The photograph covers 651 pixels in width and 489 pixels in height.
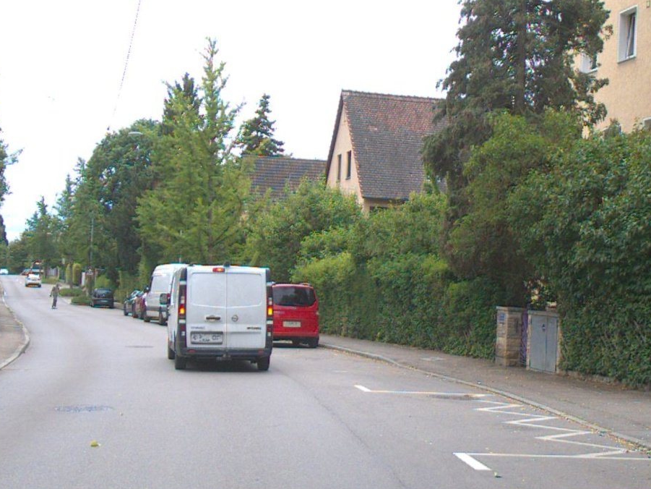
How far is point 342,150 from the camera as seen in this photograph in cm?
6214

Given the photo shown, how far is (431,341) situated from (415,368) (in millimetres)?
5069

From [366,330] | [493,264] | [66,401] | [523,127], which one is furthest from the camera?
[366,330]

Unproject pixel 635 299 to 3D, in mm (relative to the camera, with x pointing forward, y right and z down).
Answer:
(19557, 5215, 879)

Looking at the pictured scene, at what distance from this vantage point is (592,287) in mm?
20578

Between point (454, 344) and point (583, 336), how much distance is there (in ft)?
23.3

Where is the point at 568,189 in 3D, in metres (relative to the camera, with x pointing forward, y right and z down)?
(20.73, 4.32, -0.93)

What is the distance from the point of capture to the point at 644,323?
63.3 feet

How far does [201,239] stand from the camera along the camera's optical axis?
67206 mm

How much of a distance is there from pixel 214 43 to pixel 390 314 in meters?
41.3

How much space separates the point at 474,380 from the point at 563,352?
6.99 ft

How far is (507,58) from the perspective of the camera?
86.8 feet

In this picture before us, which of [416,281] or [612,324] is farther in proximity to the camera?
[416,281]

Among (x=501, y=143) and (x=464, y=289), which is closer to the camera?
(x=501, y=143)

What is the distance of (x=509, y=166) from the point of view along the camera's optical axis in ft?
74.7

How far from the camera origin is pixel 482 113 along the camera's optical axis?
2502 centimetres

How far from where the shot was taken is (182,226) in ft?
227

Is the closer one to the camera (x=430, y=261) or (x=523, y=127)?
(x=523, y=127)

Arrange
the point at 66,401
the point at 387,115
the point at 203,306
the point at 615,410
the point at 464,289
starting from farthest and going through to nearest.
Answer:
the point at 387,115, the point at 464,289, the point at 203,306, the point at 66,401, the point at 615,410

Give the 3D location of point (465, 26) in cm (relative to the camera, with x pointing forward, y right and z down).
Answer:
(2551, 305, -451)

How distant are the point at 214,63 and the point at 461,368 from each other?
49.3m

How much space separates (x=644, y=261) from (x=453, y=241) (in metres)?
8.19

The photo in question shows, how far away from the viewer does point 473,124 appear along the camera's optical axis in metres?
25.3
